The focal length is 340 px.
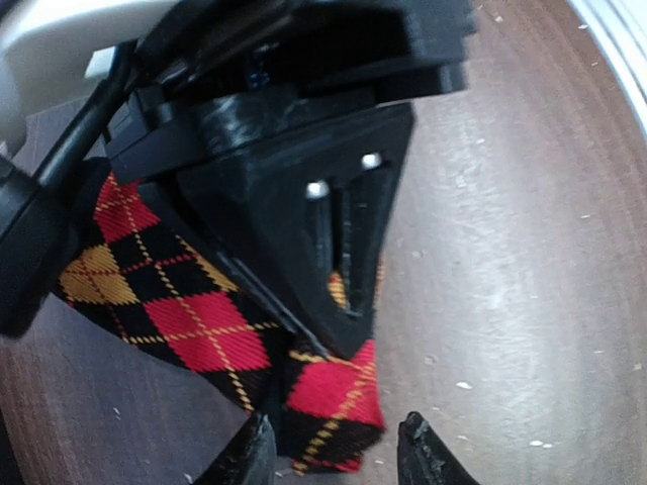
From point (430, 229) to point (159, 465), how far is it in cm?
16.6

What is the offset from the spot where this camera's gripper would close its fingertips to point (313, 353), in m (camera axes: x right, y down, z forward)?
(-0.007, -0.022, 0.009)

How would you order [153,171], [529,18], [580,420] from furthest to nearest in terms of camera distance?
[529,18]
[580,420]
[153,171]

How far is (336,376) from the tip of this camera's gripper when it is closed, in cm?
1.6

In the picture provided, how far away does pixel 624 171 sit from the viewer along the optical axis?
0.132 metres

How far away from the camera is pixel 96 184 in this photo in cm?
14.1

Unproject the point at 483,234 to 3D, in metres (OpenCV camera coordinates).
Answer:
(0.064, -0.007, 0.133)

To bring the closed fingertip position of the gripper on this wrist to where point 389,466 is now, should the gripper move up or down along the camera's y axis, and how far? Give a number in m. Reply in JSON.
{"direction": "down", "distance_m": 0.037}

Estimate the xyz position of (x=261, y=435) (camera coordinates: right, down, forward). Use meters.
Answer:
(-0.018, 0.047, 0.077)

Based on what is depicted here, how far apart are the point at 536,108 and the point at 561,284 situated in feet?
0.287

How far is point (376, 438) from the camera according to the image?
0.300ft

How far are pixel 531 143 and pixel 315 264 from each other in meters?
0.127

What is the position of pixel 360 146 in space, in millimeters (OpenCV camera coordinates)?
(6, -24, 75)

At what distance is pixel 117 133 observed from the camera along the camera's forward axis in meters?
0.069

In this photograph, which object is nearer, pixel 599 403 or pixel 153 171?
pixel 153 171

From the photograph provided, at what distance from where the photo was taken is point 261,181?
5.5 cm

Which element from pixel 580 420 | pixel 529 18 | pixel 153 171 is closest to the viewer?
pixel 153 171

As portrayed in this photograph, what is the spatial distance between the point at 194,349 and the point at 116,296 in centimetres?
4.6

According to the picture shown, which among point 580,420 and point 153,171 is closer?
point 153,171

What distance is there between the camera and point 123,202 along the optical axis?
14.0cm

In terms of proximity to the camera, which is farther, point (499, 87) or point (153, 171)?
point (499, 87)

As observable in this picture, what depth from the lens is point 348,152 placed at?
72 millimetres

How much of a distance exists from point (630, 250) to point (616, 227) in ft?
0.048

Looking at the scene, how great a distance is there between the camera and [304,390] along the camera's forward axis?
0.098m

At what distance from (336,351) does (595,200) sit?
0.143 meters

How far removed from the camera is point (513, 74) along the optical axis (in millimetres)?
143

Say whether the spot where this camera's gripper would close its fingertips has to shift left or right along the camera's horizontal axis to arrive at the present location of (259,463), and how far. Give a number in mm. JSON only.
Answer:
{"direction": "left", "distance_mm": 19}
